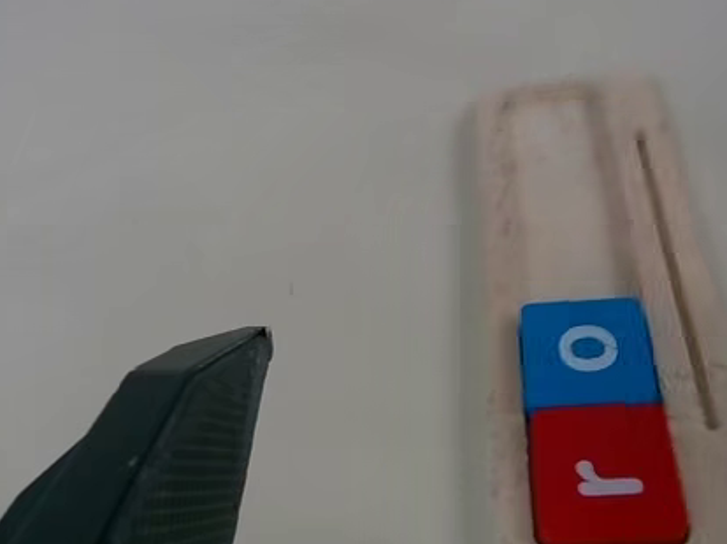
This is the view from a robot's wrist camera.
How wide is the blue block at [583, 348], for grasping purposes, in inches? Looks like 1.2 inches.
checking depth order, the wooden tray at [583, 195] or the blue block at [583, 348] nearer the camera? Closer: the blue block
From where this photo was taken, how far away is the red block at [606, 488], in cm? Estimated at 14.7 centimeters.
